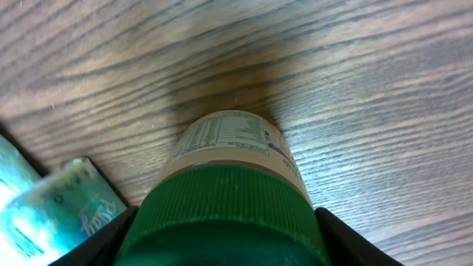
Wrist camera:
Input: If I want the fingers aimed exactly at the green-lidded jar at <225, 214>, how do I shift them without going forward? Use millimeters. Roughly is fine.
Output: left by 2 mm, up by 28 mm
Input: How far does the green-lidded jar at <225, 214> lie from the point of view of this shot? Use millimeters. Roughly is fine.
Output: 58 mm
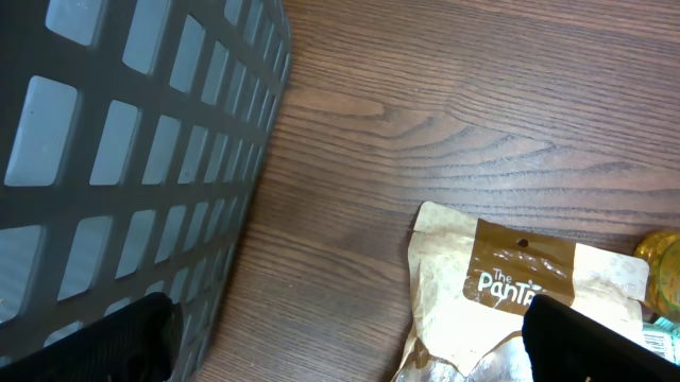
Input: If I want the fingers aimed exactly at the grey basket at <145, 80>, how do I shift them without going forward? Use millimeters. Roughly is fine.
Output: left by 64 mm, up by 56 mm
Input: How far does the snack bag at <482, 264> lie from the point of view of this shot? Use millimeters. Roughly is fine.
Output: 240 mm
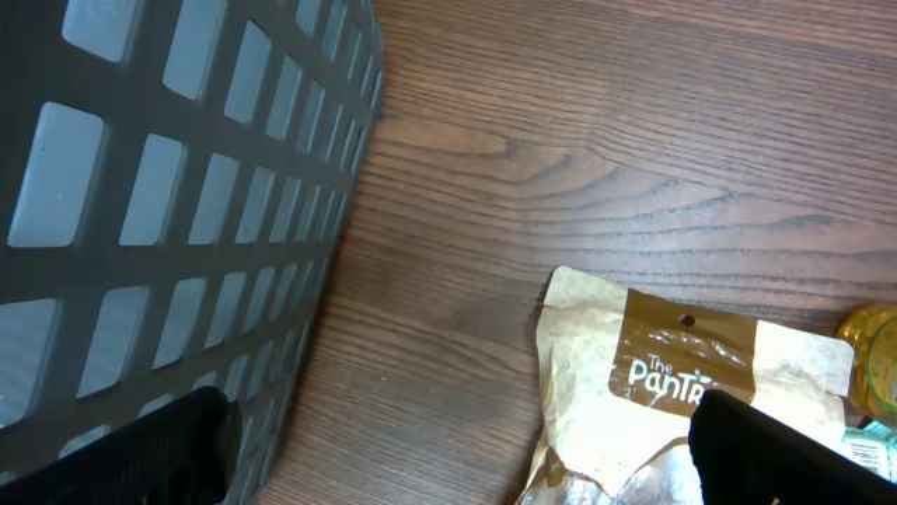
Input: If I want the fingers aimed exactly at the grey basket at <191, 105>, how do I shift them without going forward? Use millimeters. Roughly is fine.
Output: left by 63 mm, up by 56 mm
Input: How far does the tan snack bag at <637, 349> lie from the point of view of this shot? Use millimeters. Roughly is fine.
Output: 240 mm
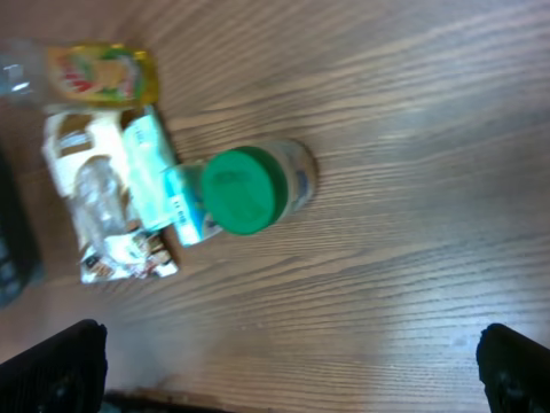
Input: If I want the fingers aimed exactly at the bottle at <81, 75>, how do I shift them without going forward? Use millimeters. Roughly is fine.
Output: left by 185 mm, up by 42 mm
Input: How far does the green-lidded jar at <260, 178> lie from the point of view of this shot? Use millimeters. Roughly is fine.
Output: 266 mm
